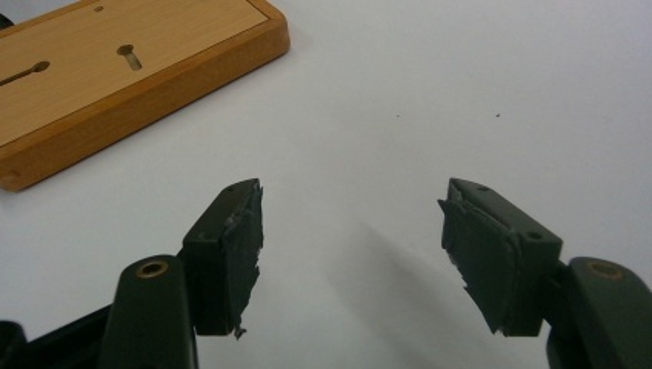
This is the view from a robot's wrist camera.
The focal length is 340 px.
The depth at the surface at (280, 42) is 199 millimetres.
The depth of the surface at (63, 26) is 209 millimetres.
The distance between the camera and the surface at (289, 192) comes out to 156 millimetres.
